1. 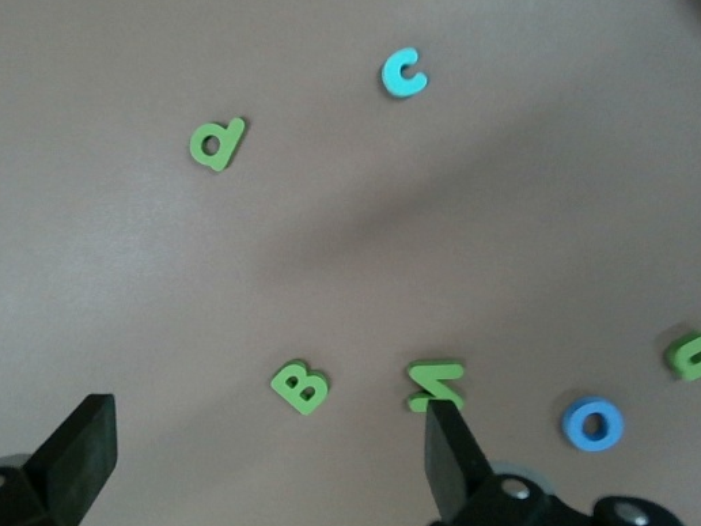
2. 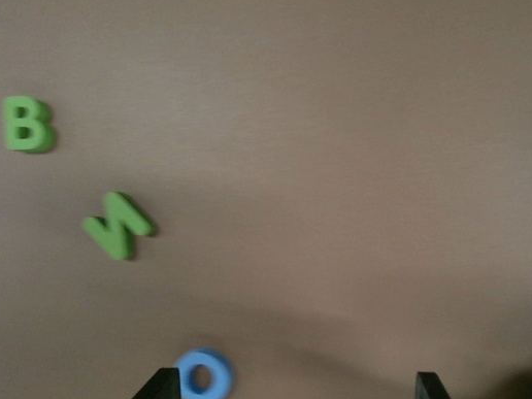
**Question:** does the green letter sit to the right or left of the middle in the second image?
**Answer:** Left.

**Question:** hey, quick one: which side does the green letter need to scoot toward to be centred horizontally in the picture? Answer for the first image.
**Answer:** Right.

